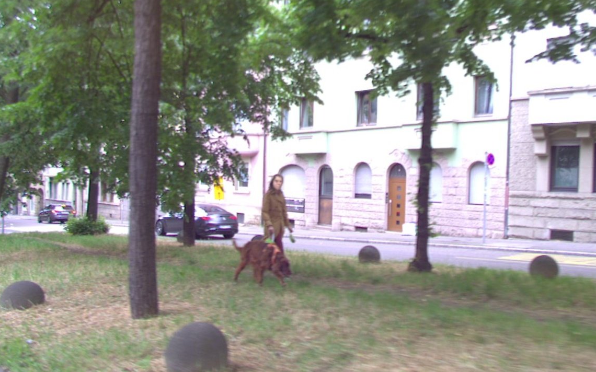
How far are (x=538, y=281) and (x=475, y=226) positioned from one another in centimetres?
1197

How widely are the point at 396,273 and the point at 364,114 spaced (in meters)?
15.4

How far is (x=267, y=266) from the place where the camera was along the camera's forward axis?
7563mm

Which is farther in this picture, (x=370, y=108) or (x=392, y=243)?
(x=370, y=108)

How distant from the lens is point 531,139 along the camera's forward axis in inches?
683

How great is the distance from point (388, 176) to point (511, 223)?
6.04 meters

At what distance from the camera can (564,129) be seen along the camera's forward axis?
1653cm

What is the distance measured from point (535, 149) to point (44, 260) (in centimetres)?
1463

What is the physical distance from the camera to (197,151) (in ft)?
24.0

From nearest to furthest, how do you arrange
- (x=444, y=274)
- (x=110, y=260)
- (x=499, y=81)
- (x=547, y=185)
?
(x=444, y=274) → (x=499, y=81) → (x=110, y=260) → (x=547, y=185)

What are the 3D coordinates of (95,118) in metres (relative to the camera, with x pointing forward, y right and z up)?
(7.44, -2.76, 0.90)

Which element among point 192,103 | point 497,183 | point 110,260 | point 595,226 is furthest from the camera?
point 497,183

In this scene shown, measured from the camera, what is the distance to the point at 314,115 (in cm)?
3051

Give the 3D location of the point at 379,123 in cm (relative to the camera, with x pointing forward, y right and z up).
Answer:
(2247, 357, 265)

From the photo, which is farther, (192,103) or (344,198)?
(344,198)

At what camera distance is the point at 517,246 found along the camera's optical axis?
15.9 m

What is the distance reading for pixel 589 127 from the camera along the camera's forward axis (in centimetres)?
1569

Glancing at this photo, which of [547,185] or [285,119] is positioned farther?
[547,185]

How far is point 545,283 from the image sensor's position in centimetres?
719

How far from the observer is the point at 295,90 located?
39.2 feet

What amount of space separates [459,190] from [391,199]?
3.44 meters

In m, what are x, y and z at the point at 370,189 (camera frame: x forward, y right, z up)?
(23.09, 3.28, -0.17)

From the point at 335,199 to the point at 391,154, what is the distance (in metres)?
3.88
